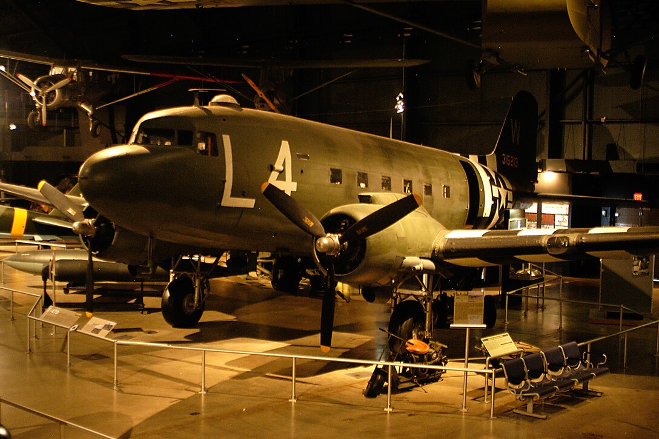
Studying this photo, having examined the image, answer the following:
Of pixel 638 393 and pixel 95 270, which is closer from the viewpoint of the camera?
pixel 638 393

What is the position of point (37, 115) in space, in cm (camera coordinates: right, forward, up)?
(-1281, 2709, 457)

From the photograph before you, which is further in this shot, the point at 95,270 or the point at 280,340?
the point at 95,270

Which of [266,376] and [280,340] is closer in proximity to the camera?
[266,376]

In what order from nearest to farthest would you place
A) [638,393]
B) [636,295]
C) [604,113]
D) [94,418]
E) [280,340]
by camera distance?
[94,418] → [638,393] → [280,340] → [636,295] → [604,113]

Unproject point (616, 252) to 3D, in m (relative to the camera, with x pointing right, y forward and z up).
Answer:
(4.91, 10.55, -0.56)

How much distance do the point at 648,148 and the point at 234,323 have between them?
17778 millimetres

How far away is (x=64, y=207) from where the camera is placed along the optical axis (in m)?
13.2

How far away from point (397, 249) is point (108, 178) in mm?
5022

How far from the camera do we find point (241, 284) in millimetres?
21609

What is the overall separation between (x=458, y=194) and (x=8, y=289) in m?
11.0

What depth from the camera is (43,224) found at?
59.8ft

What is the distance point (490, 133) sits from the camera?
26438mm

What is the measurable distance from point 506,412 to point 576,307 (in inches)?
436

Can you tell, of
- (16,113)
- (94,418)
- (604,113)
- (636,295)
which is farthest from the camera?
(16,113)

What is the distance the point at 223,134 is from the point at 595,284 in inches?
701

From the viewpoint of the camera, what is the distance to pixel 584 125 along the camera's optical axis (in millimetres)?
24781

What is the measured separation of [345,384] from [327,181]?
430 cm

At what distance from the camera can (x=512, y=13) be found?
1282 cm

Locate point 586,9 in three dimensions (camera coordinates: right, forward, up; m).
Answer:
(5.28, 12.71, 4.33)

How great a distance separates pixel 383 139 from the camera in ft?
48.7

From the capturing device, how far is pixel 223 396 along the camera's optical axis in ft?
29.5

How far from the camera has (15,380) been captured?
31.3 ft
